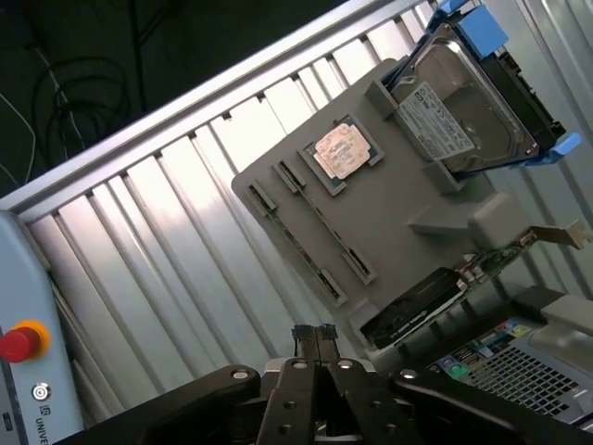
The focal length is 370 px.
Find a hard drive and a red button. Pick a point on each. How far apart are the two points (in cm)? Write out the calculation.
Hard drive: pixel (456, 97), depth: about 24.7 cm
Red button: pixel (21, 342), depth: about 31.1 cm
Difference in the image plane: about 39.4 cm
Depth difference = 31.1 - 24.7 = 6.4 cm
Total distance = sqrt(difference in the image plane^2 + depth difference^2) = sqrt(39.4^2 + 6.4^2) = 39.9 cm
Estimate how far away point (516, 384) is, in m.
0.28
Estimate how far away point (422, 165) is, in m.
0.36
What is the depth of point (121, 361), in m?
0.37
